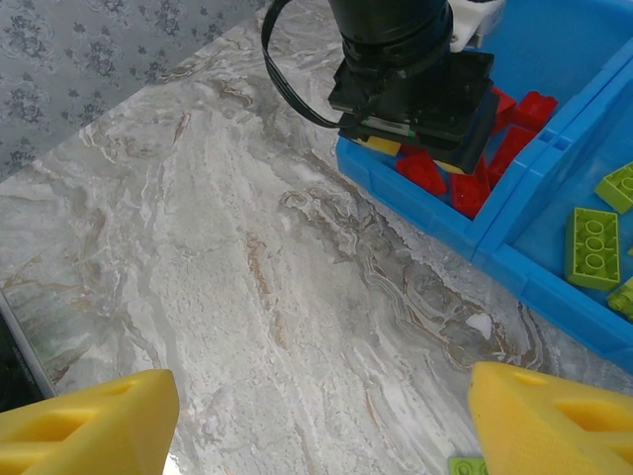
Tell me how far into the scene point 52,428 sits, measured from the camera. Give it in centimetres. It's about 7.1 centimetres away.
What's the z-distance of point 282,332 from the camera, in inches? Roughly 13.1 inches.
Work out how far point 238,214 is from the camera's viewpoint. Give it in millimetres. About 403 millimetres.
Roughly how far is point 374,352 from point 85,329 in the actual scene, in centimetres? Straight line: 26.9 centimetres.
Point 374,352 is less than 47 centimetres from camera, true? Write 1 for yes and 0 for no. 1
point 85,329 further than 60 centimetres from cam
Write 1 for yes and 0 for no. 0
